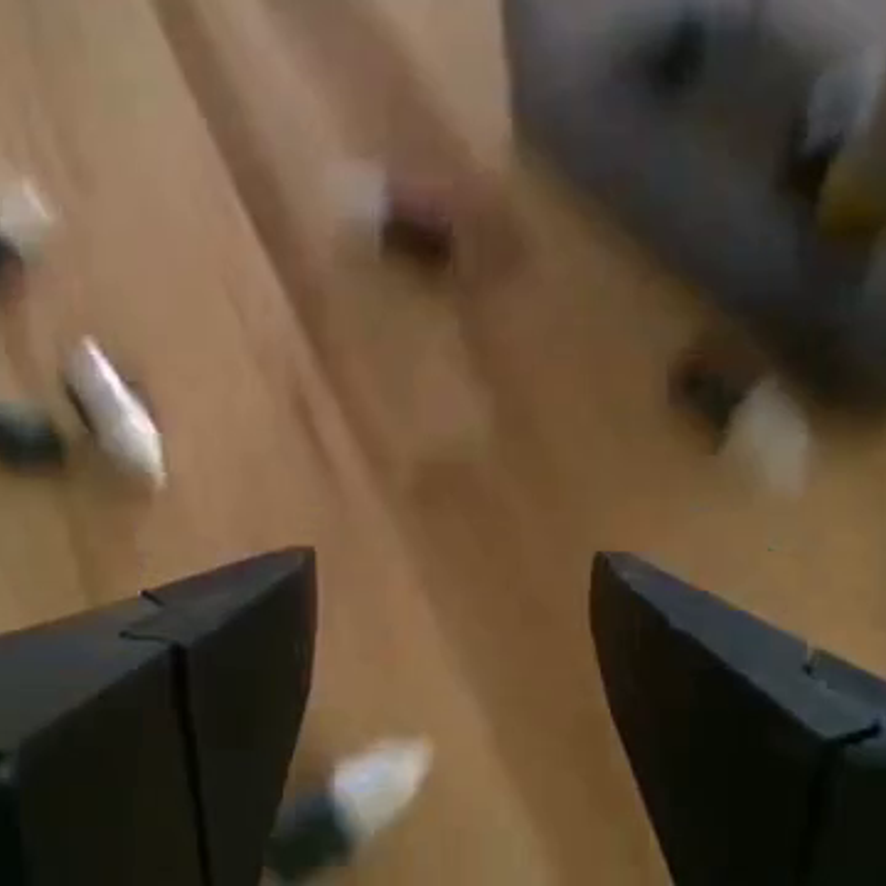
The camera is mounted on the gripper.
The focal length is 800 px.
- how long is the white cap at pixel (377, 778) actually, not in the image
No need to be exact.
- approximately 0.03 metres
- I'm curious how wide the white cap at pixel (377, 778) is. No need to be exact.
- approximately 0.02 metres
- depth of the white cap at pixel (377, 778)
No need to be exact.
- approximately 0.22 metres
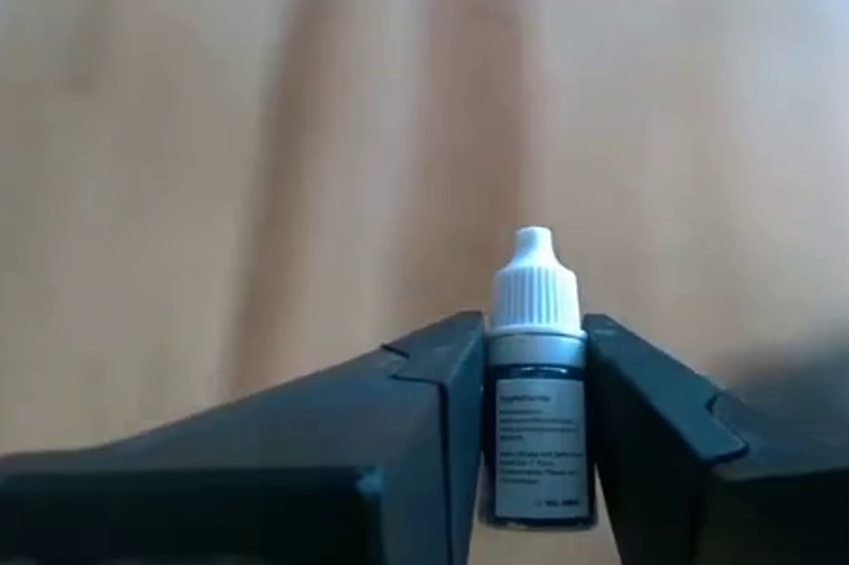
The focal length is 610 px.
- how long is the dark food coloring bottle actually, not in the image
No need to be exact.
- approximately 0.05 metres
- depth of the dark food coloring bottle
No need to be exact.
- approximately 0.08 metres
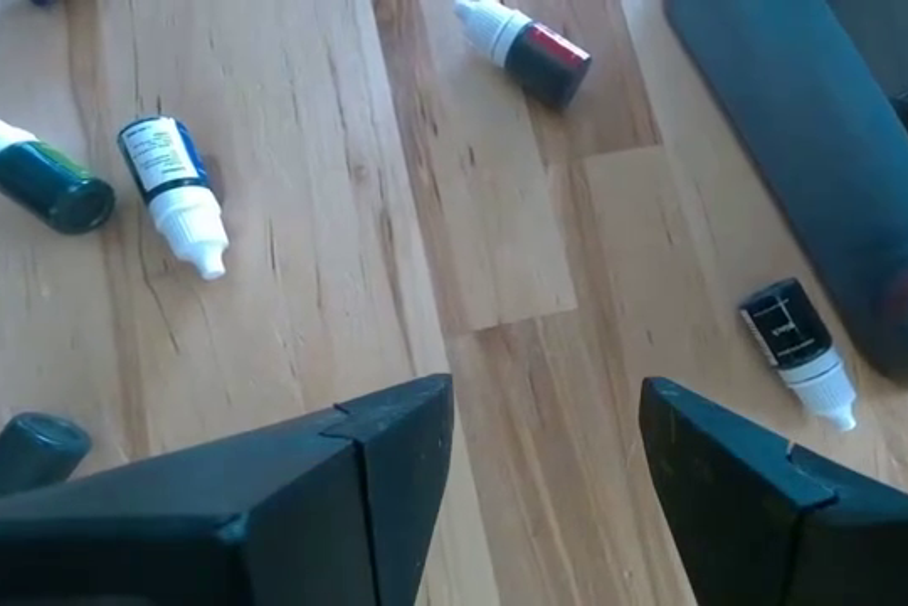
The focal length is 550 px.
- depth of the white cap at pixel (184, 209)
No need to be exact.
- approximately 0.15 metres
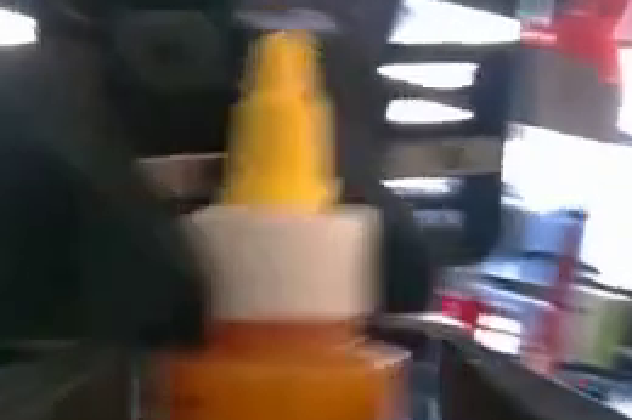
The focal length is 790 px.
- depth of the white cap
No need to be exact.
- approximately 0.10 metres
